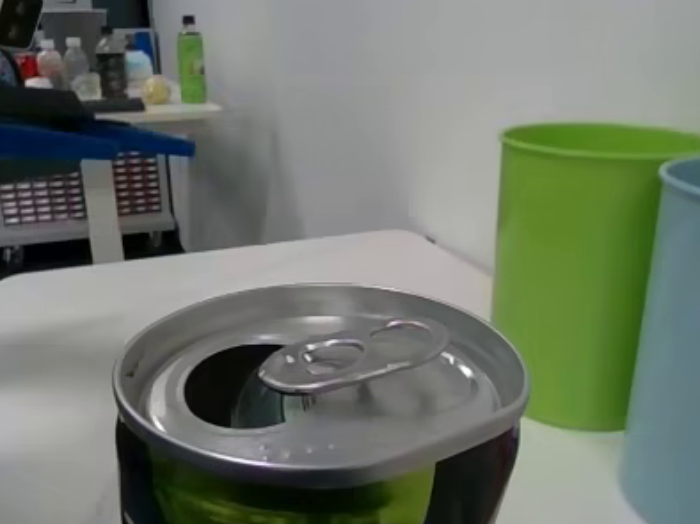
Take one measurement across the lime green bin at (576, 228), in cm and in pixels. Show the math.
True span ≈ 26.6 cm
Opposite edges: (594, 429), (610, 124)
Span in pixels = √((610 - 594)² + (429 - 124)²) = 305 px
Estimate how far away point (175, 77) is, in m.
3.092
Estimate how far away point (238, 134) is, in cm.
213.0
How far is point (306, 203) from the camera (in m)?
1.597
